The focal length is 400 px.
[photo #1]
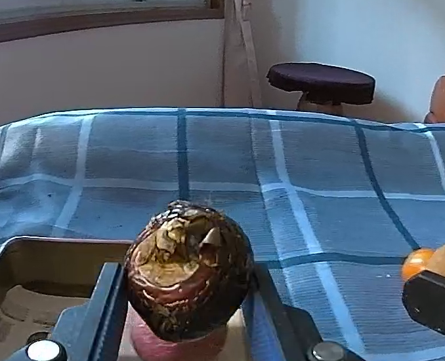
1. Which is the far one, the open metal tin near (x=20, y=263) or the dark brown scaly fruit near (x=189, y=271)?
the open metal tin
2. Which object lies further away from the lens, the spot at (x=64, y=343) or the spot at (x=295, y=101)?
the spot at (x=295, y=101)
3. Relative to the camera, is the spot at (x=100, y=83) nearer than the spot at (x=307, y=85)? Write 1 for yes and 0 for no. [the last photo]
1
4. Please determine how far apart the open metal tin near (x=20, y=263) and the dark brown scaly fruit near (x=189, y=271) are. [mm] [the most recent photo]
roughly 185 millimeters
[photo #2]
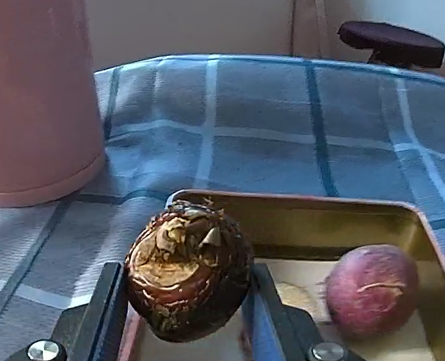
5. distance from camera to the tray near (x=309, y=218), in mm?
roughly 235 millimeters
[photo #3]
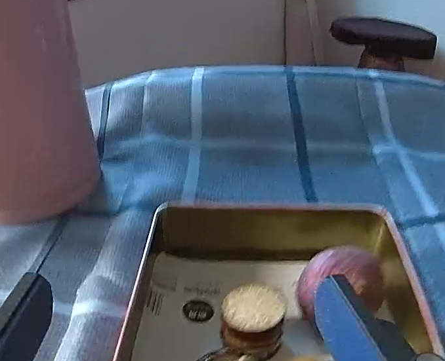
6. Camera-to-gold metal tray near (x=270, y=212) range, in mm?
roughly 255 millimeters
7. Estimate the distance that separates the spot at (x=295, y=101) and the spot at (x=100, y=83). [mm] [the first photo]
roughly 1335 millimeters
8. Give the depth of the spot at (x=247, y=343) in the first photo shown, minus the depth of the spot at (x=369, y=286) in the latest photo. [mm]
30 millimeters
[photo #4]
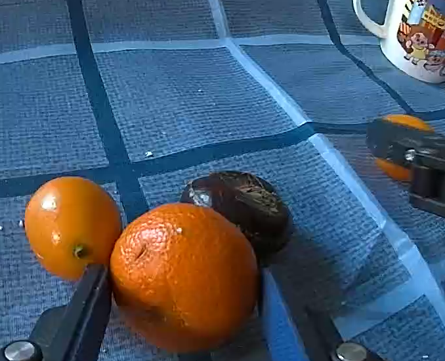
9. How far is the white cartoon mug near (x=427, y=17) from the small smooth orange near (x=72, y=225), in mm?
roughly 296 millimeters
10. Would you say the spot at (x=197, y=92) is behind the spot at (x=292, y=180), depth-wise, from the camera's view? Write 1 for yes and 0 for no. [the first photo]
1
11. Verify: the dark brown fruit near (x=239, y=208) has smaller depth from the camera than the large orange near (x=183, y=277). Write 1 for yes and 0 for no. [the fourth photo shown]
0
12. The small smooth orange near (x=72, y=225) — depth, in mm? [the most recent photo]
roughly 119 millimeters
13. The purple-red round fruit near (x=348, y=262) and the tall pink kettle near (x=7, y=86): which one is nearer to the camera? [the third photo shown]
the purple-red round fruit
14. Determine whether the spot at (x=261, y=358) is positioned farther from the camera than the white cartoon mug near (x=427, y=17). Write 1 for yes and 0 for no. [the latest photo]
0
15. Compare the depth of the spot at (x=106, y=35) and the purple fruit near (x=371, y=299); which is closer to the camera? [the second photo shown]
the purple fruit near (x=371, y=299)
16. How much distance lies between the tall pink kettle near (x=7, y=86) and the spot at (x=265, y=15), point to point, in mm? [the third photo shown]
roughly 2150 millimeters
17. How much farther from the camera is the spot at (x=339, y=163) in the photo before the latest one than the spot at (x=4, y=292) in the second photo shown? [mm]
176 millimeters
